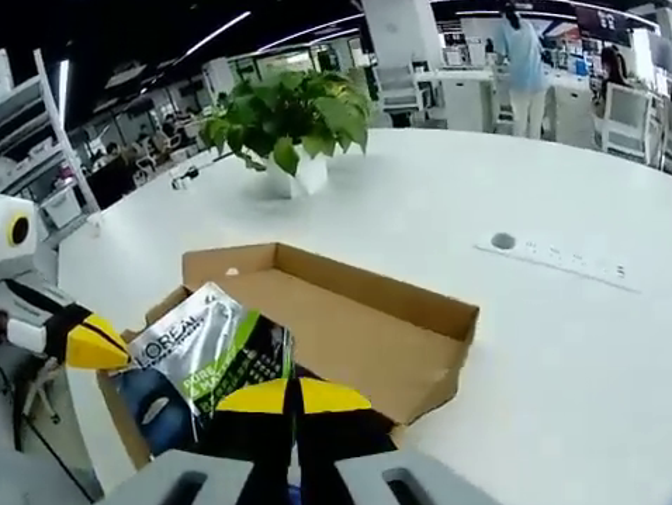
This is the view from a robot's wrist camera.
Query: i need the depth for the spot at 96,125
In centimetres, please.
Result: 422.5 centimetres
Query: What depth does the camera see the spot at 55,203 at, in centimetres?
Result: 136.9 centimetres
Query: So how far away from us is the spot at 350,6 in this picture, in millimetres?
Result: 4380 millimetres
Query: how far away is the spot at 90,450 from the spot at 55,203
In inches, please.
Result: 83.1 inches
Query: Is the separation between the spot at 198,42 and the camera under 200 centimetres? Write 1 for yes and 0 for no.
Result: 0
